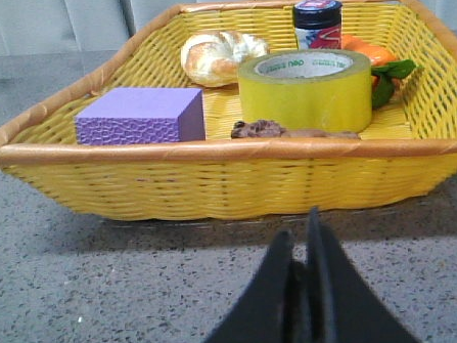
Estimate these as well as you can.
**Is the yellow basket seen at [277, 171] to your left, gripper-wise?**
yep

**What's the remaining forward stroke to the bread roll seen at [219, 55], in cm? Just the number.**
40

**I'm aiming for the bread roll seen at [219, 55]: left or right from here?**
left

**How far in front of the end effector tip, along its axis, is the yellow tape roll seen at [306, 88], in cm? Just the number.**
26

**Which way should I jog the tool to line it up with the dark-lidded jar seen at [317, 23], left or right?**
right

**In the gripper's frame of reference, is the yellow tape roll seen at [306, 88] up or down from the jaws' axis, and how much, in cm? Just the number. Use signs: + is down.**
3

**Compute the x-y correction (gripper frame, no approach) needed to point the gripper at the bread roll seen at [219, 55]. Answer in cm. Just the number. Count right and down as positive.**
-8, 4

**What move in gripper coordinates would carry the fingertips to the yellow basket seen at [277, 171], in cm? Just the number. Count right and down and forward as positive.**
-1, 4, 14

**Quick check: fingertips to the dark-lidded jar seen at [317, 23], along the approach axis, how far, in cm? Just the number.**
39

